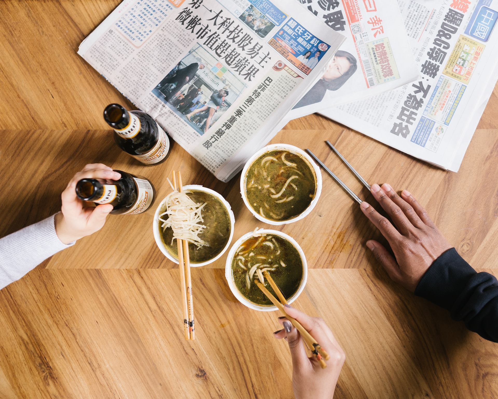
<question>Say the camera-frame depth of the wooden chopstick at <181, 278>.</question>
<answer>I'd say 464 millimetres.</answer>
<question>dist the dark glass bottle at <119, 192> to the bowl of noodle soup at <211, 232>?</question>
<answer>Estimated: 136 millimetres.</answer>
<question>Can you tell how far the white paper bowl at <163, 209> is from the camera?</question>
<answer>500 millimetres or so.</answer>
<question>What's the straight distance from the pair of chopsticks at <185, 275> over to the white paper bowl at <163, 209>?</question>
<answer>~95 millimetres</answer>
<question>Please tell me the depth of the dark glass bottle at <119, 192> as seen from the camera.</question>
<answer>Around 472 millimetres.</answer>
